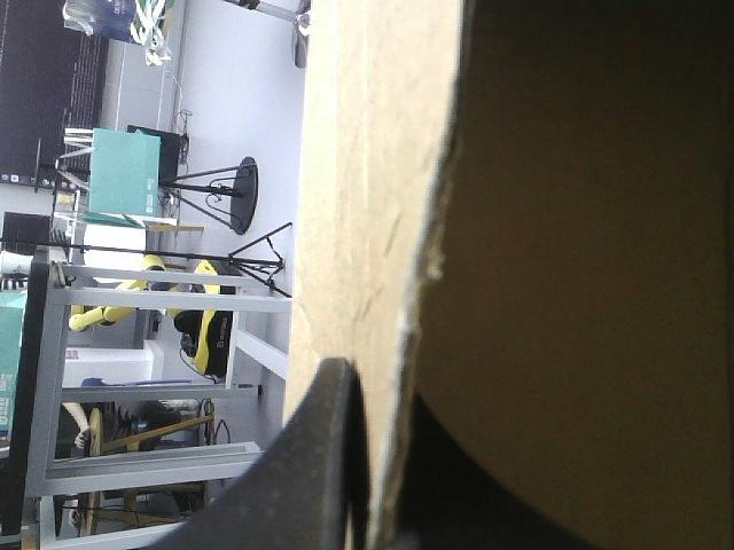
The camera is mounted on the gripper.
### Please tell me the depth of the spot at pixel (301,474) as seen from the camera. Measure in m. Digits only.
0.074

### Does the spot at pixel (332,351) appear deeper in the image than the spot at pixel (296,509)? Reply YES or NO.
YES

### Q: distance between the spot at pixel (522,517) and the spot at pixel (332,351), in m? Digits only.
0.064

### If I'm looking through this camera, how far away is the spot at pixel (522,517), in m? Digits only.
0.064

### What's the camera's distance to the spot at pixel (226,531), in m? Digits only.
0.060

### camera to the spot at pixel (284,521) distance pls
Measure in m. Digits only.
0.063

